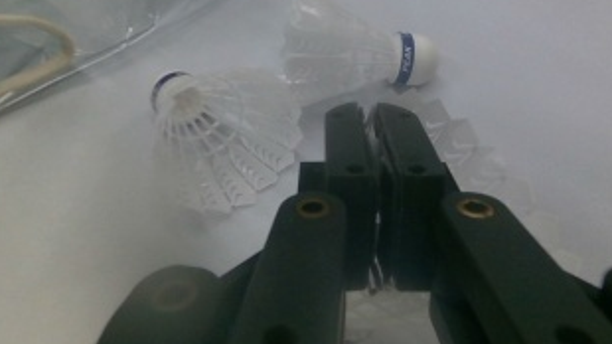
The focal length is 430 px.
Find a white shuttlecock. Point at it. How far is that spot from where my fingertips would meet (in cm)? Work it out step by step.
Where the fingertips would meet: at (362, 137), depth ≈ 11.2 cm
White shuttlecock: at (226, 113), depth ≈ 21.2 cm
Forward = object depth − fingertip depth = 21.2 − 11.2 = 10.0 cm
Right of the fingertips ≈ -6.0 cm
Down from the fingertips ≈ -0.6 cm
Total distance = √(forward² + right² + down²) = √(10.0² + (-6.0)² + (-0.6)²) = 11.7 cm
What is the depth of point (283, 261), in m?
0.063
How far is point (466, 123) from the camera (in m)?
0.203
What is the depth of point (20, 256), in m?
0.178
